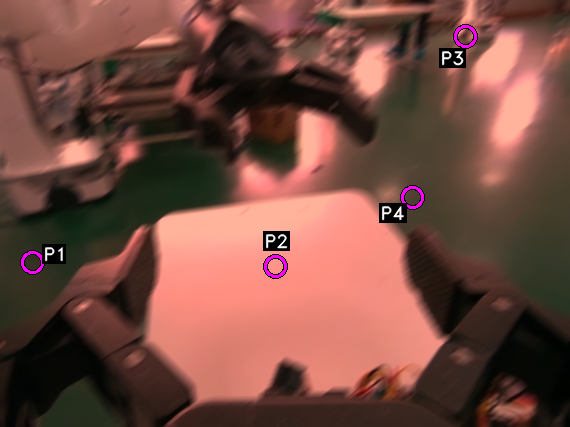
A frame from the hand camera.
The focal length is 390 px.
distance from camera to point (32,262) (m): 2.33
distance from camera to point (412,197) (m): 2.61
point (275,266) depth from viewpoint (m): 0.89
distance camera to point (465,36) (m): 6.80
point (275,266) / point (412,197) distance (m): 1.93
